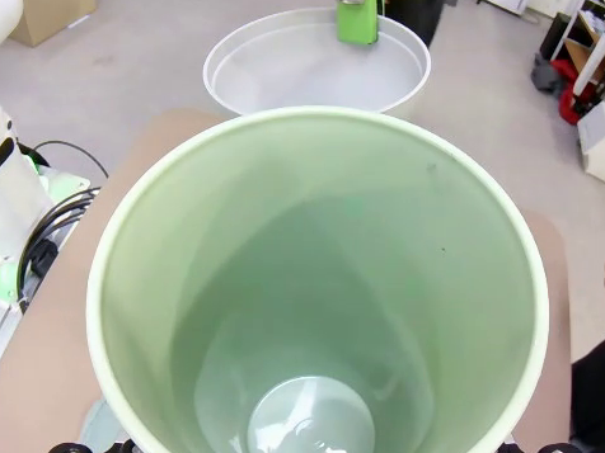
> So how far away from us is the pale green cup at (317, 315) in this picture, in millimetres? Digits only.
154
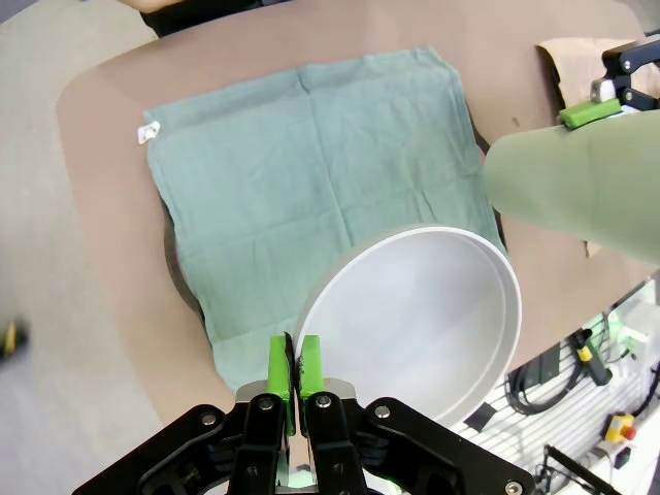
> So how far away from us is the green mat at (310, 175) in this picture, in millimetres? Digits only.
436
